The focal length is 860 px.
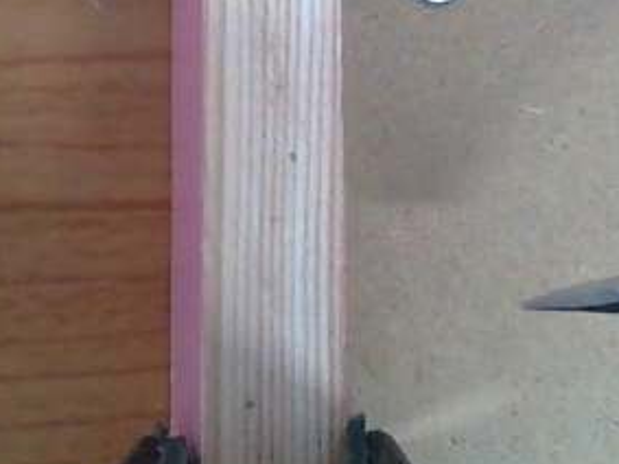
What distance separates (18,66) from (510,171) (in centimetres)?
6.6

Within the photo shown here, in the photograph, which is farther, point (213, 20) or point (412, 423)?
point (412, 423)

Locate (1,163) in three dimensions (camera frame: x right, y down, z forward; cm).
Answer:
(-3.6, -0.8, 9.8)

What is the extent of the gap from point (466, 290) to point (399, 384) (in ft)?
0.051

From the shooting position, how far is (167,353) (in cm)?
10.5

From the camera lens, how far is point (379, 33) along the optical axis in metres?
0.112

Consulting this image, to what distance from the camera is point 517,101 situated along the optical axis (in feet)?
0.392

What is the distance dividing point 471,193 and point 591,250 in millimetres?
21

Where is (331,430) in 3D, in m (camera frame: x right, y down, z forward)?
(0.002, 0.020, 0.090)

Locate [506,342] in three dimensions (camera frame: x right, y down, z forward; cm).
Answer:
(2.7, 1.5, 12.0)

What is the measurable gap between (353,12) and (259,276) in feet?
0.136

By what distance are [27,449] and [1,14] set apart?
5.1 cm

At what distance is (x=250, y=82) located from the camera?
0.087 meters

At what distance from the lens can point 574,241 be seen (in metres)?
0.123

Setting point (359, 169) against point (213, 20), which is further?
point (359, 169)

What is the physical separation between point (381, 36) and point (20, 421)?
66mm

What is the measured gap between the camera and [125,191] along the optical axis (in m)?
0.103

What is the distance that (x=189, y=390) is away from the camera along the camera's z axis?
0.093 meters

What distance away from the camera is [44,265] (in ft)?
0.329

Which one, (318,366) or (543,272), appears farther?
(543,272)

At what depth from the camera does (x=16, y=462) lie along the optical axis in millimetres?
99
